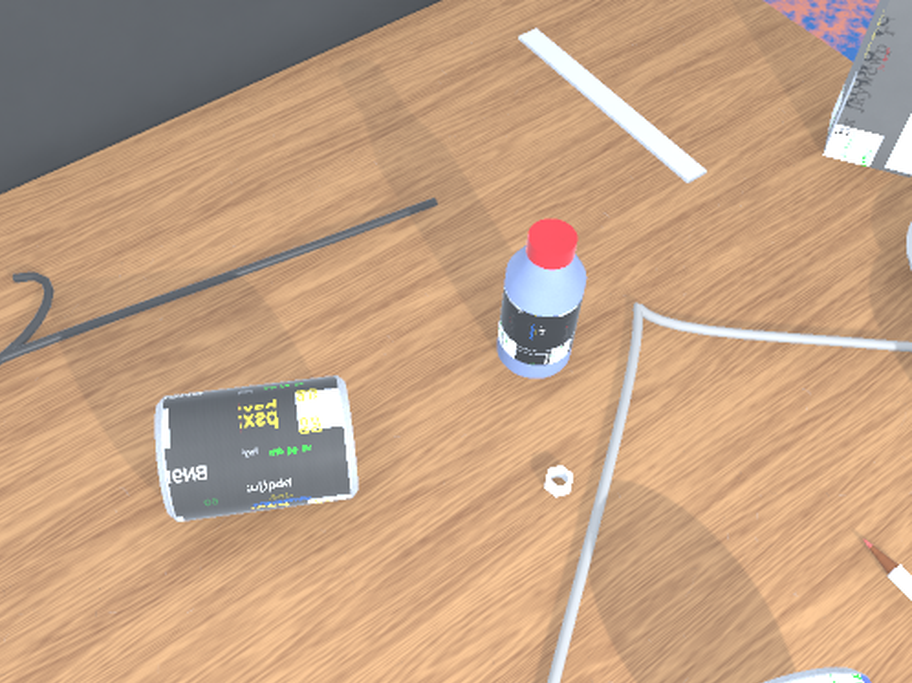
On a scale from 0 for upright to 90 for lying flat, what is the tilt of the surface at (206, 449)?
62 deg
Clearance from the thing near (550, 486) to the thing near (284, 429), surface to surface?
11.6 centimeters
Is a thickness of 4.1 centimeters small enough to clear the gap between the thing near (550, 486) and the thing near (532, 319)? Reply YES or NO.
YES
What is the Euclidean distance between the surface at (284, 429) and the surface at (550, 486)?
17.1 centimeters
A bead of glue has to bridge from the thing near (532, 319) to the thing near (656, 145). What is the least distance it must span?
18.2 centimeters
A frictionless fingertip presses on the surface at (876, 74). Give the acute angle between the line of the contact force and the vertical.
90 deg
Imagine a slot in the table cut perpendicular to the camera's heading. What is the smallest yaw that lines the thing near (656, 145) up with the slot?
54 deg
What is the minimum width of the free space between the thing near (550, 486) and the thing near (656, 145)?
28.5 centimeters
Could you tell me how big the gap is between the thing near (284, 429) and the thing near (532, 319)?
11.4 centimeters
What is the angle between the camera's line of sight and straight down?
37 deg
